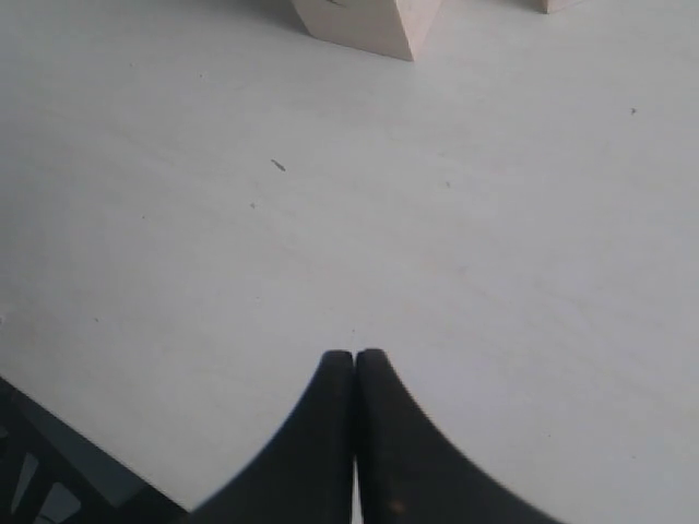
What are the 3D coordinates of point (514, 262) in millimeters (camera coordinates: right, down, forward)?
(94, 12, 304)

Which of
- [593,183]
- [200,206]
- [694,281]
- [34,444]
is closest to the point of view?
[694,281]

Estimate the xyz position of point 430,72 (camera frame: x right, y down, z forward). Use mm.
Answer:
(54, -109, 349)

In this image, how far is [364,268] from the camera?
13.00 inches

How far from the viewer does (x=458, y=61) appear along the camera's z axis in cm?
34.5

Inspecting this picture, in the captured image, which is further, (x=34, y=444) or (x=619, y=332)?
(x=34, y=444)

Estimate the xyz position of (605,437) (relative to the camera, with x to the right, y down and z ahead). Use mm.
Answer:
(128, 98, 270)

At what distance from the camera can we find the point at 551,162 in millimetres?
311

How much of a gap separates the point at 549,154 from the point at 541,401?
0.138 m

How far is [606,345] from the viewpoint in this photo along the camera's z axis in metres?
0.280

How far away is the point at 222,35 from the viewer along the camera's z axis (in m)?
0.411

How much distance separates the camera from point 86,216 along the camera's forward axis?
40.6 cm

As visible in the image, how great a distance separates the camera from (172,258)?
37.4cm

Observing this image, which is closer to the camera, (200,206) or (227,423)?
(227,423)

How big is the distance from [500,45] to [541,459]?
0.242 m

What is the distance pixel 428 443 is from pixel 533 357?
0.229 metres

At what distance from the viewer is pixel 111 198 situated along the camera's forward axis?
0.403m

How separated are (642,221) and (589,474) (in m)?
0.133

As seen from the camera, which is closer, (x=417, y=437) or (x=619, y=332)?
(x=417, y=437)

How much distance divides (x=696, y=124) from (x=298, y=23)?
26.2 cm

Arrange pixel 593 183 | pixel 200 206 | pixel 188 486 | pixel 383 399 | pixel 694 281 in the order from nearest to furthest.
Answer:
pixel 383 399
pixel 694 281
pixel 593 183
pixel 188 486
pixel 200 206

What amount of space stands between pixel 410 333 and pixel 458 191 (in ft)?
0.294

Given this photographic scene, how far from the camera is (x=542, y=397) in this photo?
0.283m
